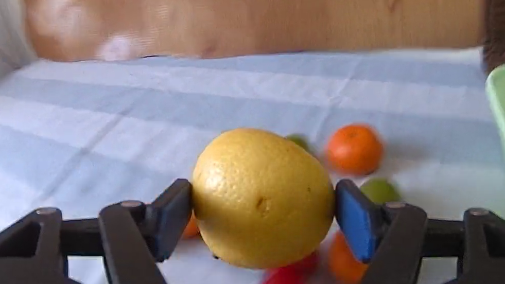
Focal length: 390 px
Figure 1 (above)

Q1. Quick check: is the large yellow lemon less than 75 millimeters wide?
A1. Yes

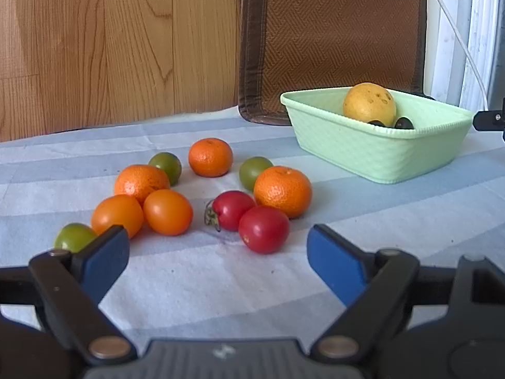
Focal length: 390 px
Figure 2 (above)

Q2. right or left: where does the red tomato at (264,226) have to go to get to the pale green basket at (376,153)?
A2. Right

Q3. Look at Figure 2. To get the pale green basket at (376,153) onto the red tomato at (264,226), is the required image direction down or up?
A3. Down

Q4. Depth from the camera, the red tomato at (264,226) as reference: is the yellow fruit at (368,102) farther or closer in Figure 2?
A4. Farther

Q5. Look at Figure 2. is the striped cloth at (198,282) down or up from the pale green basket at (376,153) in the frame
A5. Down

